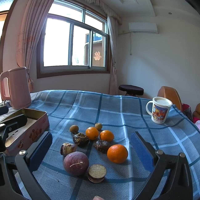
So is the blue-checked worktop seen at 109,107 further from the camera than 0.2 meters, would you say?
yes
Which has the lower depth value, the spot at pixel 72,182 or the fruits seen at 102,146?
the spot at pixel 72,182
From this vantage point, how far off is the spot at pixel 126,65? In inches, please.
roughly 97.7 inches
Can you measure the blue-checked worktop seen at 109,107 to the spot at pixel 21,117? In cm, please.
roughly 38.0 centimeters
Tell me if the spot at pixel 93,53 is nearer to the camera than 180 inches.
yes
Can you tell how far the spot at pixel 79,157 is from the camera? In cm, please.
roughly 14.2 centimeters
